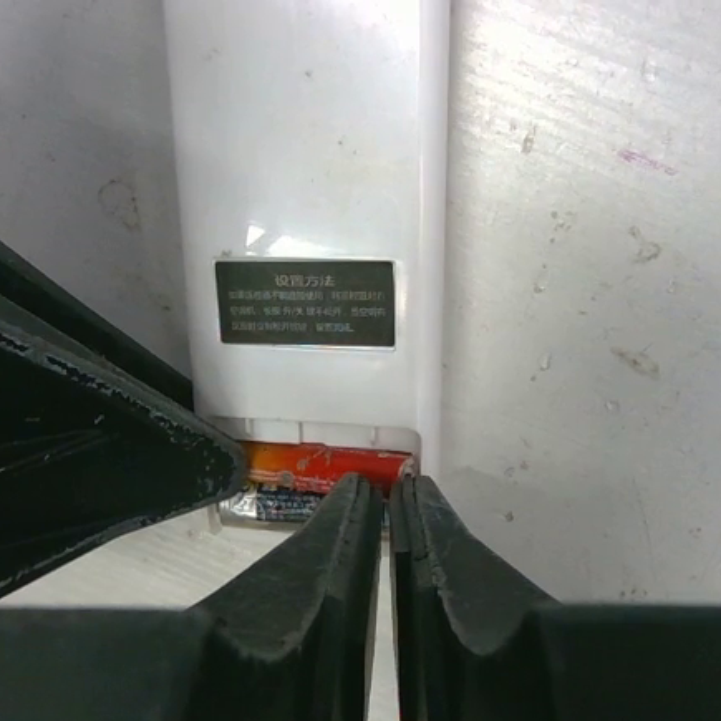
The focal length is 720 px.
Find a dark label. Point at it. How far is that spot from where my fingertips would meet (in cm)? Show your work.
Where the fingertips would meet: at (382, 485), depth ≈ 14.9 cm
Dark label: at (292, 302), depth ≈ 14.6 cm
Forward = object depth - fingertip depth = 14.6 - 14.9 = -0.3 cm
Right of the fingertips ≈ -1.8 cm
Down from the fingertips ≈ -3.7 cm
Straight-line distance = √(forward² + right² + down²) = √((-0.3)² + (-1.8)² + (-3.7)²) = 4.1 cm
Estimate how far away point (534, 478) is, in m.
0.165
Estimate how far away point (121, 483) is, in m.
0.138
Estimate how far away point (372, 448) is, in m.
0.155
